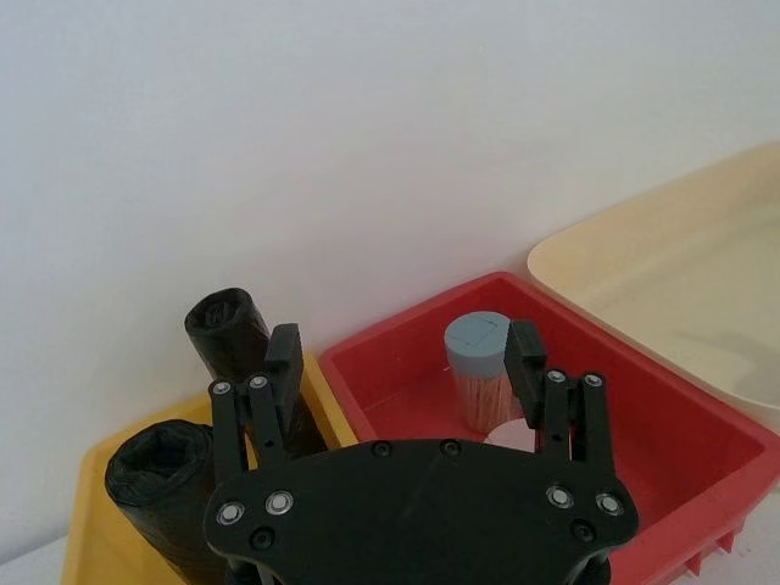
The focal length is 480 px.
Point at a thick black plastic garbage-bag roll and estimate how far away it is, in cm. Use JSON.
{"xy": [161, 469], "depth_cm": 20.2}
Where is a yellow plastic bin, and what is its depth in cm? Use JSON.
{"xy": [106, 551], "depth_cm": 30.8}
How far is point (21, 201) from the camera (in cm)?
27.7
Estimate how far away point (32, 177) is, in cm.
27.3
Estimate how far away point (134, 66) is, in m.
0.270
